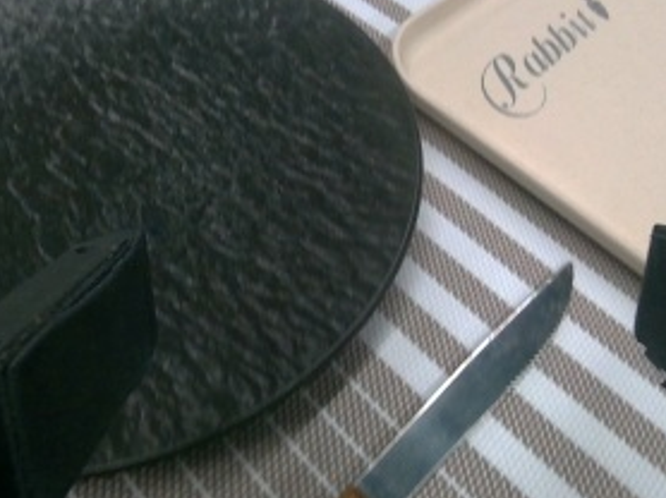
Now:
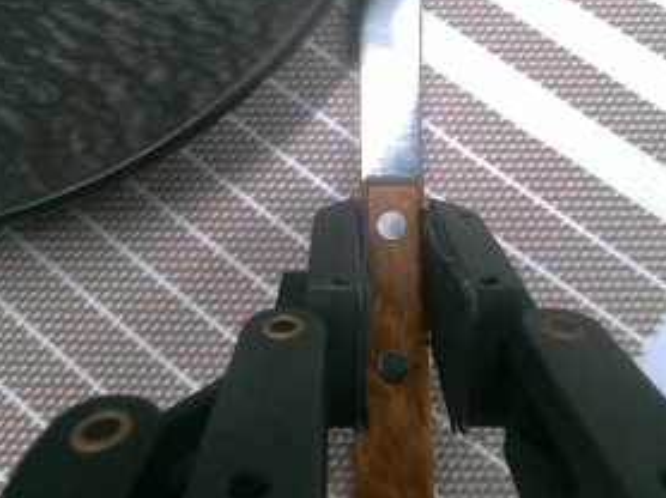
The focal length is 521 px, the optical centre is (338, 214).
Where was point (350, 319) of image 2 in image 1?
out of view
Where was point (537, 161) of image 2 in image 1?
[486, 480]
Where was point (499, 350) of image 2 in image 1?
out of view
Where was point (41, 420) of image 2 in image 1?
out of view
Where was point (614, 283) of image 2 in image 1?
out of view
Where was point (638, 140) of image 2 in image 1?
[564, 474]
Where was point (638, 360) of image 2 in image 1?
out of view
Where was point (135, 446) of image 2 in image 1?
on the gripper
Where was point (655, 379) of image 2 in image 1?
out of view
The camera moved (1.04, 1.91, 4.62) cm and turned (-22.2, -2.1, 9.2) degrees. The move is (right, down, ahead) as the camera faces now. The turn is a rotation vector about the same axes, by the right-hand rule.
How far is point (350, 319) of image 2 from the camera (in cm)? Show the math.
In image 1: out of view, so can't triangulate
Estimated depth ≈ 7.3 cm
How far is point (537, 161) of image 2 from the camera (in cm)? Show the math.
In image 1: (486, 480)
Lens distortion: small
Corrected for the turn = (486, 480) rotated by (22.2, 2.1, -9.2) degrees = (513, 235)
Parallax in y = 235 − 161 = 74 px
Pixels from centre = 235 − 214 = 21 px
Depth = (focal length × move down − pixels from centre × move ahead) / parallax = (521 × 1.91 − 21 × 4.62) / 74 = (995.11 − 97.02) / 74 = 898.09 / 74 = 12.1 cm
